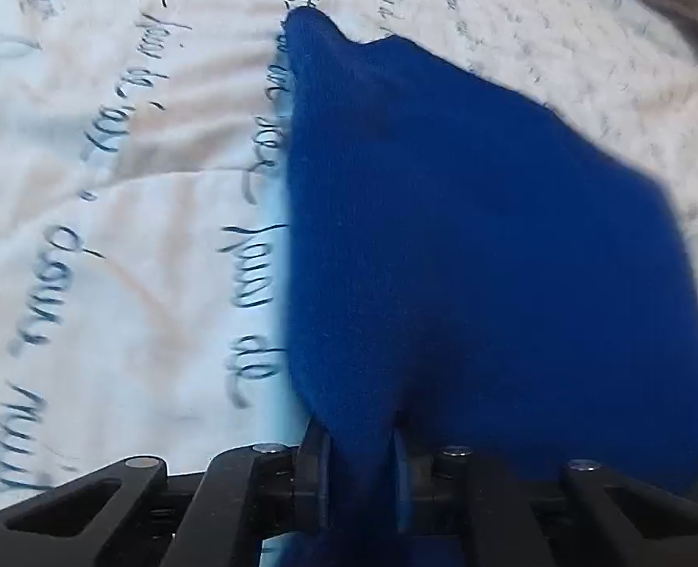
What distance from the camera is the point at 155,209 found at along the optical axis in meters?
0.197

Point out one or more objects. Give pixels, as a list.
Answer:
- blue garment (445, 233)

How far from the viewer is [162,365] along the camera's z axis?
16.7 centimetres

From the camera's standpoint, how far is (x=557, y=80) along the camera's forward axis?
1.419 feet

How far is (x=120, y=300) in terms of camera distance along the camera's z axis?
172 mm

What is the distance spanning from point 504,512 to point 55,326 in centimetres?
13.7

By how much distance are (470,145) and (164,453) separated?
0.188 m

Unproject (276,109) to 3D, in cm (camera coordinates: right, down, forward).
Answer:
(-3.2, -7.7, 25.1)

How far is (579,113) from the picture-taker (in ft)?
1.348

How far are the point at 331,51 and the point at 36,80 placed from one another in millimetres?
133

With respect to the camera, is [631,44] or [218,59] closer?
[218,59]

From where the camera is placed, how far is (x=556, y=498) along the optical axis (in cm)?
8.4

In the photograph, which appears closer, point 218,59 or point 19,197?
point 19,197

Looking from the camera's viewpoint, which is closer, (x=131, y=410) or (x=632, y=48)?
(x=131, y=410)

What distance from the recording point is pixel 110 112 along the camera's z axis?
209 mm

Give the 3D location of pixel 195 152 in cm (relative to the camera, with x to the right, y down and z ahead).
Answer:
(-6.0, -5.1, 21.8)

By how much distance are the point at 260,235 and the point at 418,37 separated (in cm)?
22.7

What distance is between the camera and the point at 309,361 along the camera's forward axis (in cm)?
16.7
